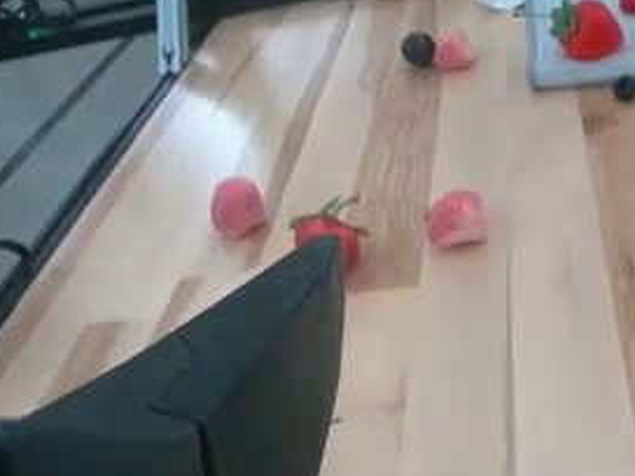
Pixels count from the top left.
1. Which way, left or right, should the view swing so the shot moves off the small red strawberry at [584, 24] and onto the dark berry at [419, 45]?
left
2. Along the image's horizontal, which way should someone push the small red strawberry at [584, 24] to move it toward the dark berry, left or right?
left
